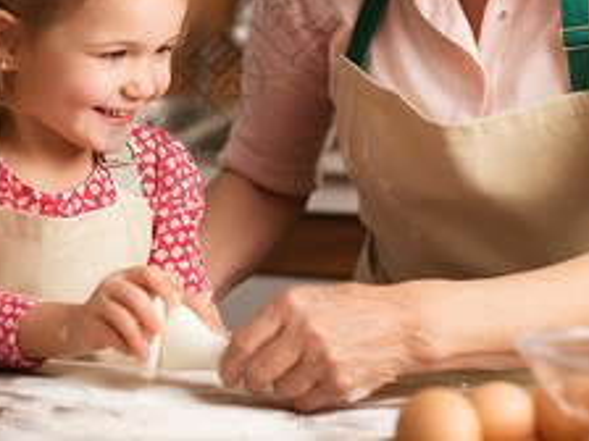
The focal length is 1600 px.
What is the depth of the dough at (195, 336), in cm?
115.8
